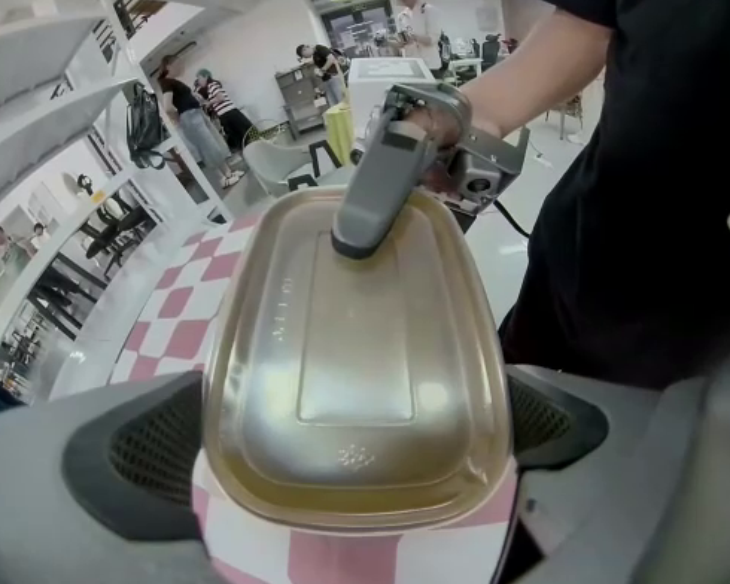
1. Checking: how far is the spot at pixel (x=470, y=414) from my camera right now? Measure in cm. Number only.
8.0
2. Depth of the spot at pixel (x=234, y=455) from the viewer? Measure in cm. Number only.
7.1
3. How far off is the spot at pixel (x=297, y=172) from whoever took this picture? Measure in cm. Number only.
123.9
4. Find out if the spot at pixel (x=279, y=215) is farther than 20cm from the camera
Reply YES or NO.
NO.
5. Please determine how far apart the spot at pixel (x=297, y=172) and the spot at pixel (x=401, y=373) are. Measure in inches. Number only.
57.3
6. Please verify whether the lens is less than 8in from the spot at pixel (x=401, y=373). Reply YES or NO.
YES.
